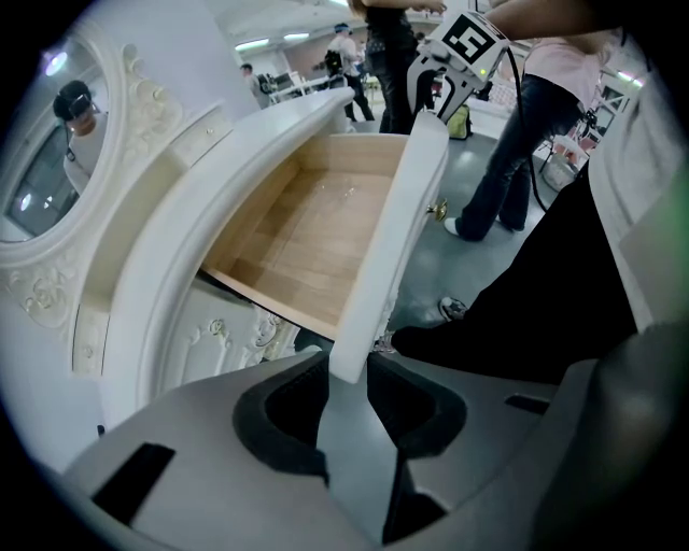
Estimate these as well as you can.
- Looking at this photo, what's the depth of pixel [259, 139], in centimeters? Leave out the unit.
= 17.3
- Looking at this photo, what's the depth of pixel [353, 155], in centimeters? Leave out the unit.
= 26.8
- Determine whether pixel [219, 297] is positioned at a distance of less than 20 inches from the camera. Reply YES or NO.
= YES
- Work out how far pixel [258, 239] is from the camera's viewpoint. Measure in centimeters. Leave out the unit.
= 27.4
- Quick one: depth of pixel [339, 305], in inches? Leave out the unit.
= 8.0
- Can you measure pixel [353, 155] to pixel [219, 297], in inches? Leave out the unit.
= 12.8
